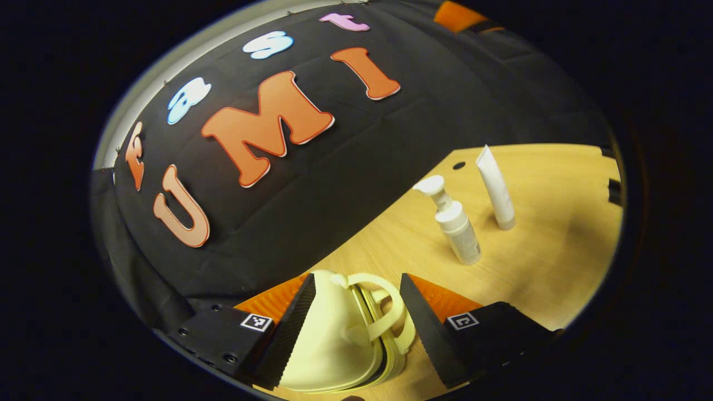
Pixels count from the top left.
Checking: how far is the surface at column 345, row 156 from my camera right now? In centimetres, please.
57.5 centimetres.
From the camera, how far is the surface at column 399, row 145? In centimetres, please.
60.3 centimetres.
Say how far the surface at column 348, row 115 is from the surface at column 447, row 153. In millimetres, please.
430 millimetres.
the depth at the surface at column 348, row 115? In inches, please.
20.9 inches.
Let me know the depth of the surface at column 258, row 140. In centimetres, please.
47.9 centimetres.
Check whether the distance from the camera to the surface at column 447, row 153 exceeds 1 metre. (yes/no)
No.
